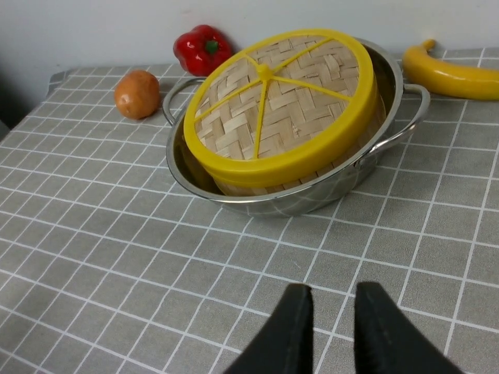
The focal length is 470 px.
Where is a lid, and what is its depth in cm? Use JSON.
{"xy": [281, 108], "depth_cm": 50.5}
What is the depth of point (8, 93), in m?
1.123
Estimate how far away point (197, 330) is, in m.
0.475
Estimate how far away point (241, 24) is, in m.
0.713
